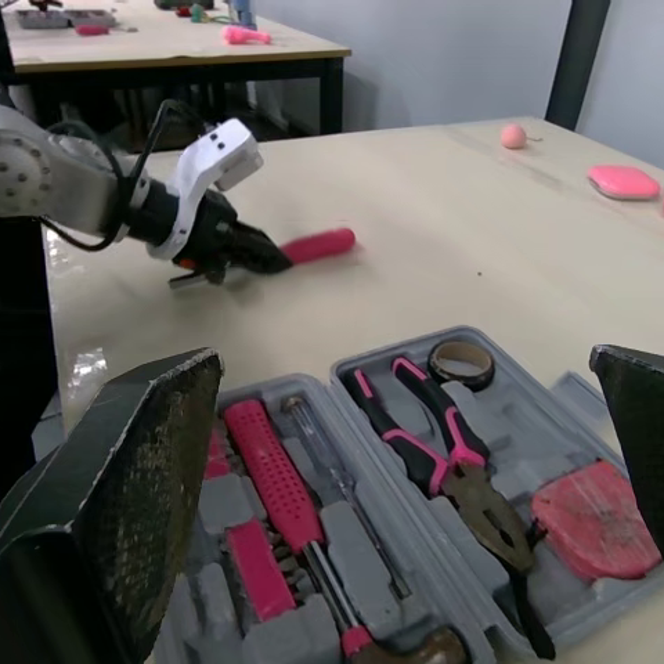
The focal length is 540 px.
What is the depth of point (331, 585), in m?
0.24
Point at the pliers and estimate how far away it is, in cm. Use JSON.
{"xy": [458, 476], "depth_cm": 29.2}
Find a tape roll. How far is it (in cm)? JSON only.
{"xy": [464, 363], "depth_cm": 37.2}
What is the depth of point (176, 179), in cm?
41.7
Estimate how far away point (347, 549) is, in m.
0.25
